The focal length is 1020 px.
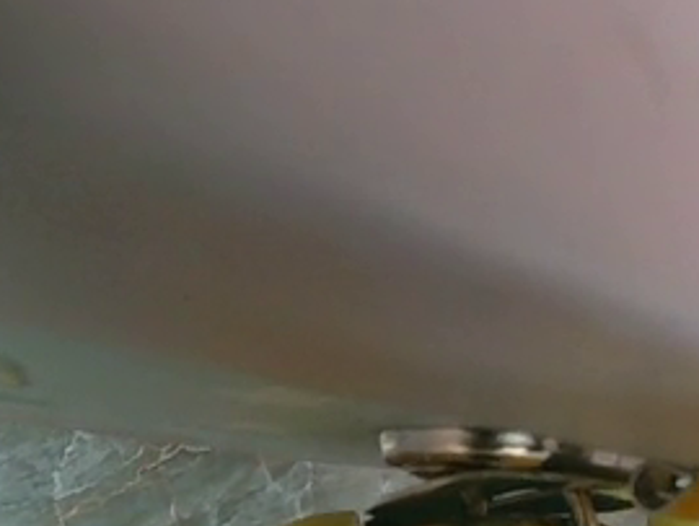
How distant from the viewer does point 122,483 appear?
0.174 meters

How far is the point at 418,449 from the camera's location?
0.075 meters

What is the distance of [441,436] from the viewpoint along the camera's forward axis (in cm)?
7.4

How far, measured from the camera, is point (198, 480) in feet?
0.604

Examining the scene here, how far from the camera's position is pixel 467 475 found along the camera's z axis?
0.076m

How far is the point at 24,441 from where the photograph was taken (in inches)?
6.28
